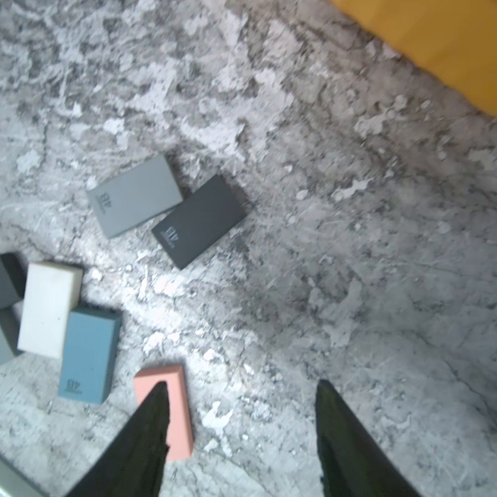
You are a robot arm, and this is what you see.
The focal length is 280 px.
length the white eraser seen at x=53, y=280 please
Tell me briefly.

close to 47 mm

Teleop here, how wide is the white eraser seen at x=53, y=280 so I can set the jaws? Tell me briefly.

Approximately 25 mm.

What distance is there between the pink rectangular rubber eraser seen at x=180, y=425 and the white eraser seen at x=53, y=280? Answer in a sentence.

My estimate is 98 mm.

